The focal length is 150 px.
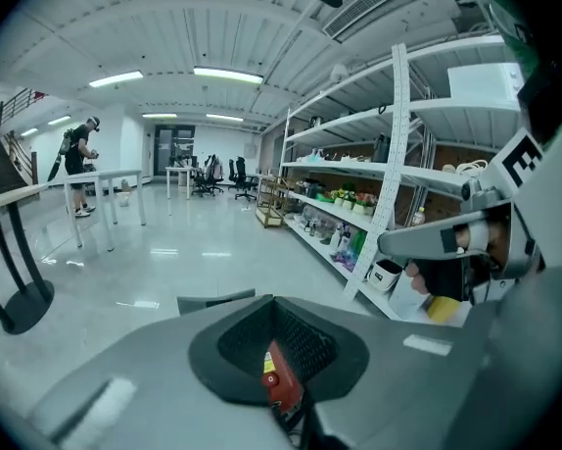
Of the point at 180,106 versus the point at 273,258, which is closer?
the point at 273,258

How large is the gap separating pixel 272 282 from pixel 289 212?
139.7cm

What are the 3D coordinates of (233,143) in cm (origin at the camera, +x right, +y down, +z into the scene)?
(-181.8, -318.7, 511.4)

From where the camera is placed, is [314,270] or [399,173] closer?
[399,173]

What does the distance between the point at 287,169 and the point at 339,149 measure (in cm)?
137.7

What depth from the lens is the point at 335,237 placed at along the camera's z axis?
1418 mm

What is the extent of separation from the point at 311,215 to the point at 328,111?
1.508m

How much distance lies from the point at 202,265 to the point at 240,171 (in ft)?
10.572

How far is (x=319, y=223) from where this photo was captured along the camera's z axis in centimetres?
194.2

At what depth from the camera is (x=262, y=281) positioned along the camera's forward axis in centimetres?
111.1

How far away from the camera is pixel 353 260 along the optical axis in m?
1.171

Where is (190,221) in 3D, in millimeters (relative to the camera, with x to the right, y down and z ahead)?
(-1352, -59, 1966)

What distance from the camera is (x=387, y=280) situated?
0.798 m

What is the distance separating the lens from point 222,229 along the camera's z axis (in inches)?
74.17

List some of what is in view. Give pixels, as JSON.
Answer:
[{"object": "red vacuum", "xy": [274, 375]}]

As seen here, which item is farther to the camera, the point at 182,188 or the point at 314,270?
the point at 182,188

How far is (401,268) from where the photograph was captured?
0.877 metres

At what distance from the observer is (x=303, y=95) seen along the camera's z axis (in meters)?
2.832
